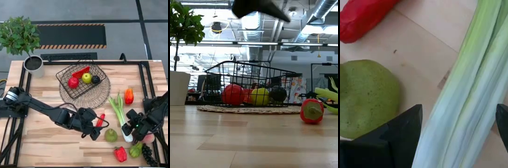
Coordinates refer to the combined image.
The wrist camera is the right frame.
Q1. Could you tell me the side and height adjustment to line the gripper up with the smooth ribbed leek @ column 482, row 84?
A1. 1.9 cm right, 1.2 cm up

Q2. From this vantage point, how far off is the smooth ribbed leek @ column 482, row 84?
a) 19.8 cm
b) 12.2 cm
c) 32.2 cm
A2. b) 12.2 cm

